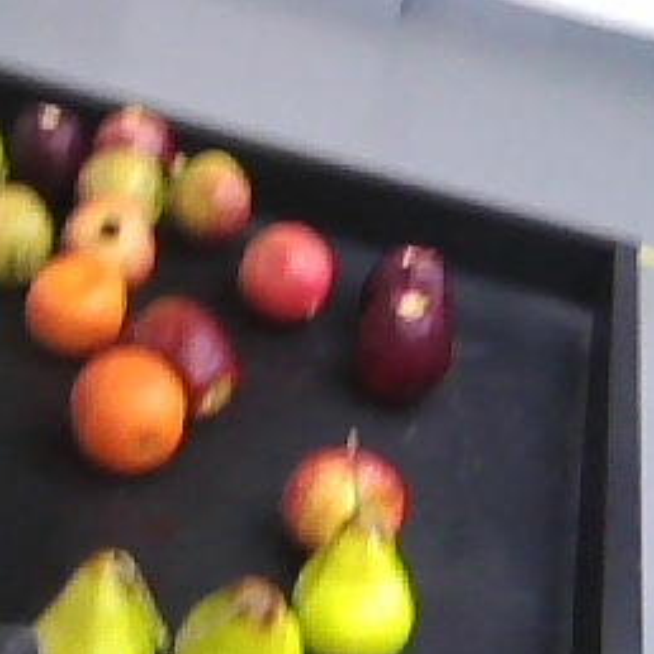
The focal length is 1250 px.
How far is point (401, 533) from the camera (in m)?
0.871
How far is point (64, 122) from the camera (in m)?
1.129
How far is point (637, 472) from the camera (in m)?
0.853
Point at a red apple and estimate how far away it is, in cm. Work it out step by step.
Pixel: (287, 264)
Opposite edges: (286, 221), (286, 323)
Apparent size = 323 - 221 = 102 px
True size: about 8.7 cm
Distance = focal length * true size / apparent size = 1250 * 8.7 / 102 = 106.6 cm
